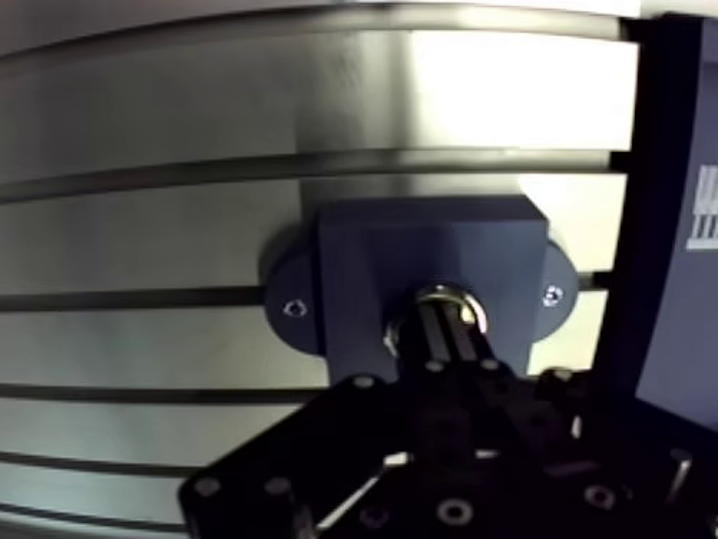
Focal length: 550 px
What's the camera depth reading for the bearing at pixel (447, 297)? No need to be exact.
0.18 metres

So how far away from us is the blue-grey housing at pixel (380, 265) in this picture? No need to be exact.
0.18 metres

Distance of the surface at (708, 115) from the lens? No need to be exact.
0.17 metres

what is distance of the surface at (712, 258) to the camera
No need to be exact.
0.20 metres

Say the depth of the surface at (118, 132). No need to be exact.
0.18 metres

